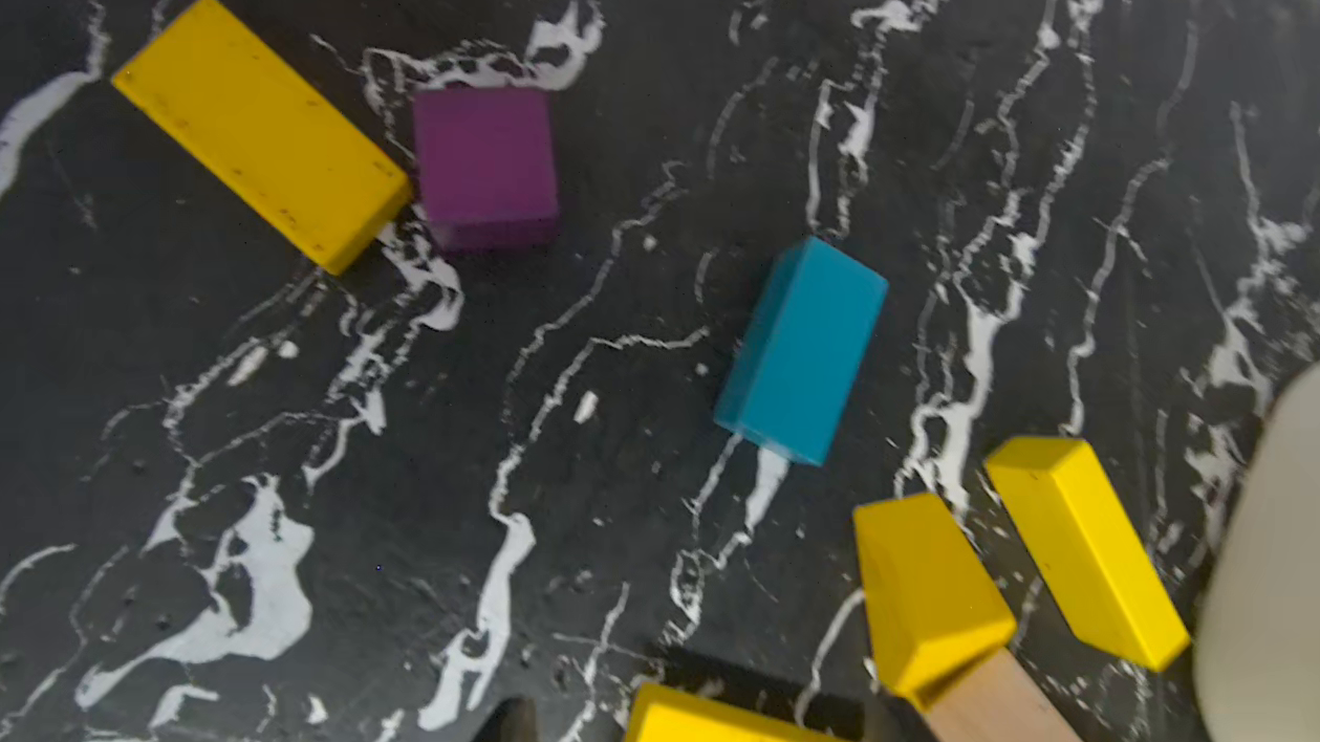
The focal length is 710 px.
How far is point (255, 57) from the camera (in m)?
0.17
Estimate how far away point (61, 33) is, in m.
0.17
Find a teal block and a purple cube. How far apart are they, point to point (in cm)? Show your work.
Teal block: pixel (802, 353), depth ≈ 17.8 cm
Purple cube: pixel (483, 166), depth ≈ 16.0 cm
Difference across the image ≈ 8.5 cm
Depth difference = 17.8 - 16.0 = 1.8 cm
Total distance = sqrt(difference across the image^2 + depth difference^2) = sqrt(8.5^2 + 1.8^2) = 8.7 cm
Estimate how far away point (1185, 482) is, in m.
0.23
